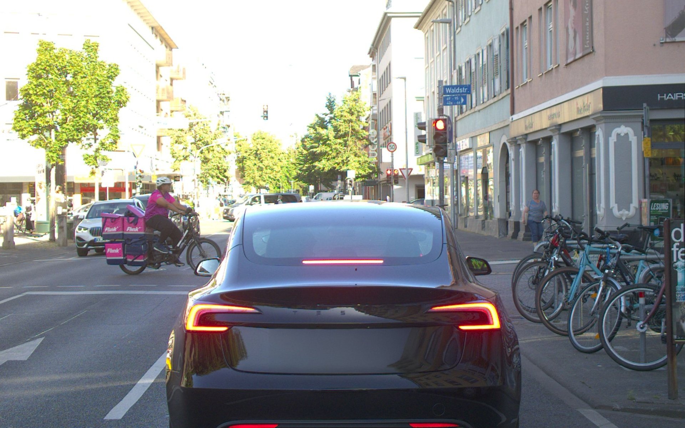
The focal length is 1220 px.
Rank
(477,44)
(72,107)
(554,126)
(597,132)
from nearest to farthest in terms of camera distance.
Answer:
(597,132) → (554,126) → (72,107) → (477,44)

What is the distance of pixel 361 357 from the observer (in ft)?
18.8

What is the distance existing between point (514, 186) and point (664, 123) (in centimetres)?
1589

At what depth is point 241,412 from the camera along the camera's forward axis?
5.66m

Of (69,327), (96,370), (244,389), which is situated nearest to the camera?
(244,389)

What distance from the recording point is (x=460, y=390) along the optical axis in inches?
228

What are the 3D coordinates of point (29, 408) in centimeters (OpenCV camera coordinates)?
(-222, 141, 872)

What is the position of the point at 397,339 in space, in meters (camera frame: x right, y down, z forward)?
(0.27, 0.60, 5.71)

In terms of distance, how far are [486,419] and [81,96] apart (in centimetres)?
4007

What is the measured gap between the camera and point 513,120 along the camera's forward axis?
137ft

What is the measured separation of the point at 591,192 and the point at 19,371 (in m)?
23.7

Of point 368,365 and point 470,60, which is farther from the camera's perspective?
point 470,60

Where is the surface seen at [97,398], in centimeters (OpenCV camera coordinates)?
(-180, 139, 910)

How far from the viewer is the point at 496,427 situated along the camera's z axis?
5753mm

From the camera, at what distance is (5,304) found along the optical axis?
17.5 metres

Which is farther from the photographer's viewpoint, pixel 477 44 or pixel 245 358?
pixel 477 44

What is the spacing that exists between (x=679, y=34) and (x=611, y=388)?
18.9m

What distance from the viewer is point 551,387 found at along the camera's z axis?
31.5 feet

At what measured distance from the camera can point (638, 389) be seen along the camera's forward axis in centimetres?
939

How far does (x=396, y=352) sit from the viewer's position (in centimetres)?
574

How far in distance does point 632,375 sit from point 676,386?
3.94 ft

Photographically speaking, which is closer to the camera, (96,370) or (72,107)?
(96,370)

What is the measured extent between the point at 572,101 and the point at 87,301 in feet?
57.4
